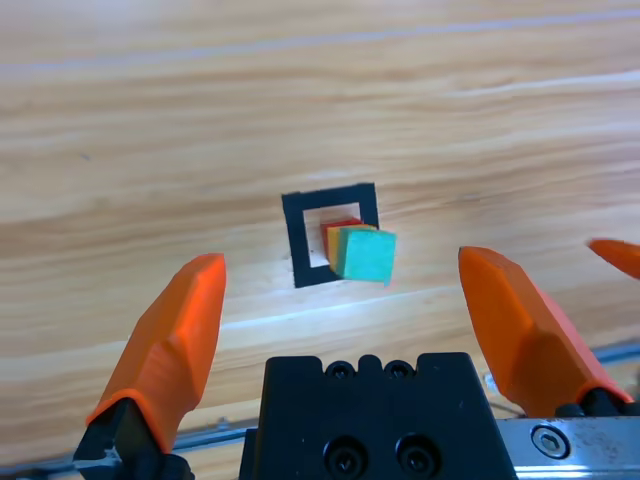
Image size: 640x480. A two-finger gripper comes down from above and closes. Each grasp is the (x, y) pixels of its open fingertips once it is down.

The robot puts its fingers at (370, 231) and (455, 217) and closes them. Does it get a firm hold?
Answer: No

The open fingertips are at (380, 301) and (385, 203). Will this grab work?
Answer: Yes

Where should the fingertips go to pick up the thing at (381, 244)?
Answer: [[325, 250], [395, 254]]

